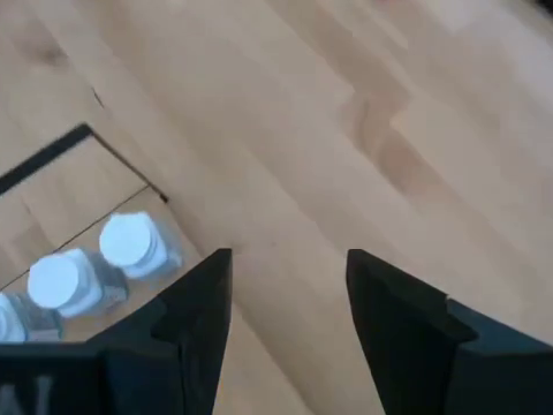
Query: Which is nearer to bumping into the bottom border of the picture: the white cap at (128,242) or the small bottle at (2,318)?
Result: The small bottle.
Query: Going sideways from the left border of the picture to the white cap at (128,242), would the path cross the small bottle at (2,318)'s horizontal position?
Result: Yes.
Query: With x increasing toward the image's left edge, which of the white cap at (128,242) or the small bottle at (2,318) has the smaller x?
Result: The white cap.
